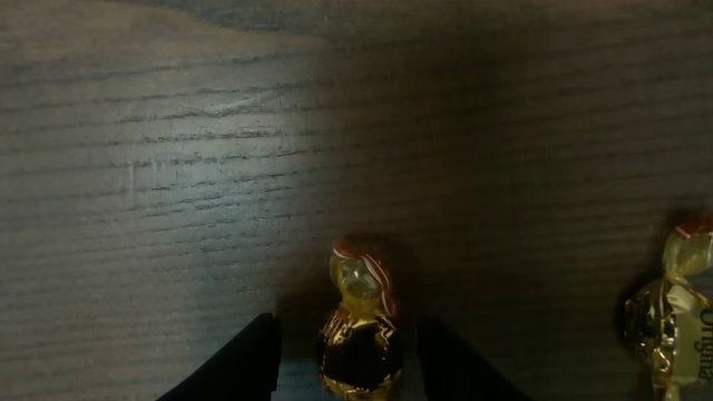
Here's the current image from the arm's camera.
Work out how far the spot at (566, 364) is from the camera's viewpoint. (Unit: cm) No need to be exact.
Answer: 10 centimetres
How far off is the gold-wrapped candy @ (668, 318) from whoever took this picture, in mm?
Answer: 90 millimetres
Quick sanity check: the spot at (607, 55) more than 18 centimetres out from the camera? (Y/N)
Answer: N
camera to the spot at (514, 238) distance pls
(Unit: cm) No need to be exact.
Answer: 10 centimetres
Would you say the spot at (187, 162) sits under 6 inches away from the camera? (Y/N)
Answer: Y
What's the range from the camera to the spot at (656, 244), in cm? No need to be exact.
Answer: 10 centimetres
